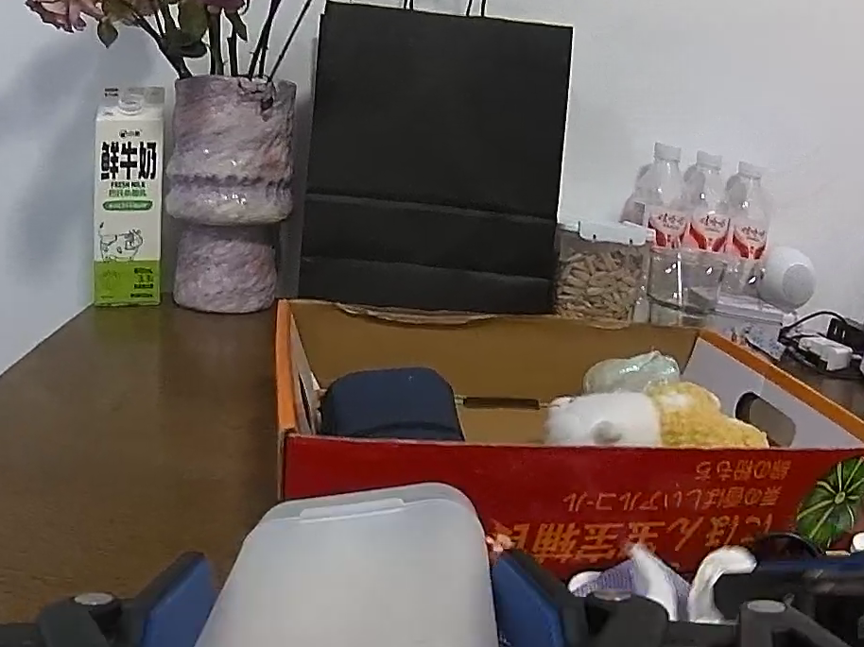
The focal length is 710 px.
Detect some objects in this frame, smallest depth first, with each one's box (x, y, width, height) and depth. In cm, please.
- marbled flower vase: [165, 76, 131, 237]; 65.9 cm
- green milk carton: [94, 87, 71, 219]; 66.6 cm
- black paper bag: [298, 2, 274, 311]; 67.6 cm
- clear food jar: [555, 221, 95, 104]; 71.0 cm
- clear plastic bottle: [642, 144, 46, 103]; 74.8 cm
- clear plastic bottle: [683, 152, 46, 99]; 75.8 cm
- clear plastic bottle: [723, 162, 50, 107]; 76.3 cm

